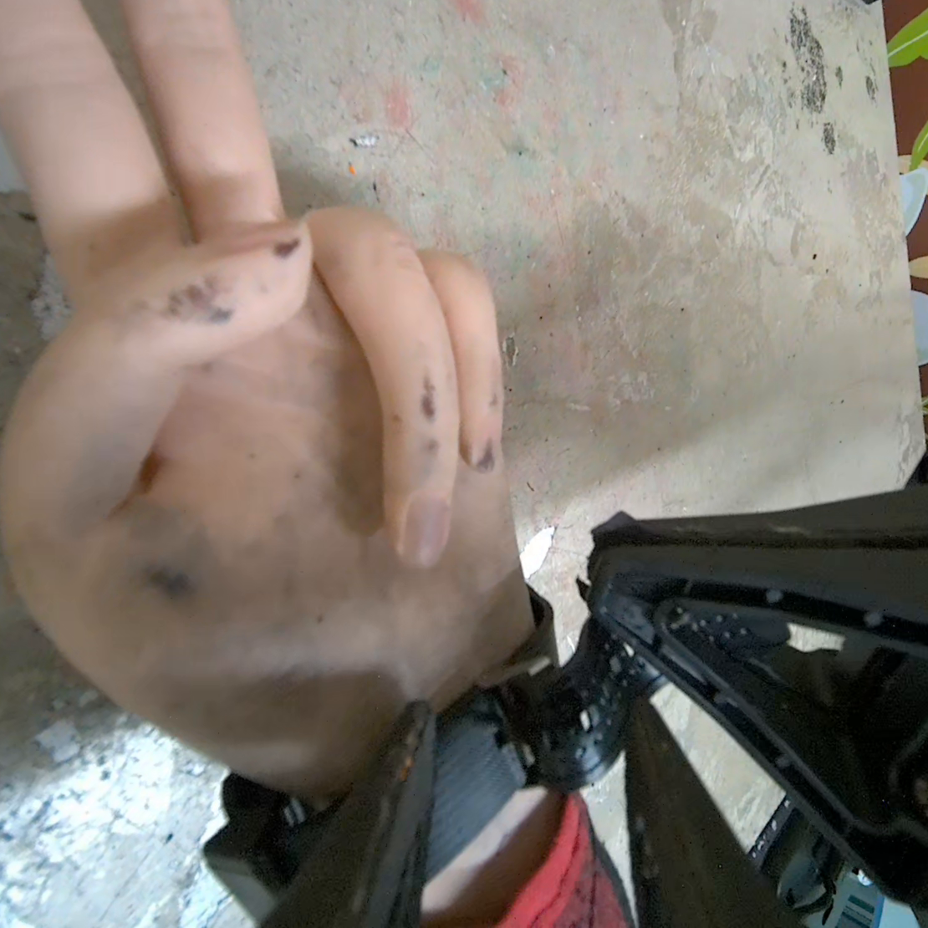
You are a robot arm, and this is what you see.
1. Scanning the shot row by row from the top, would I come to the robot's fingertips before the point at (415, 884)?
Yes
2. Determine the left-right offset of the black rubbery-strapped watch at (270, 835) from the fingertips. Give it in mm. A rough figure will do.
Left by 43 mm
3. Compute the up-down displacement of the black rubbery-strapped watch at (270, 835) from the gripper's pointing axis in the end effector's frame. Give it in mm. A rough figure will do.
Down by 10 mm
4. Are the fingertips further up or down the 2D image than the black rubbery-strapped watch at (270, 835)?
Up
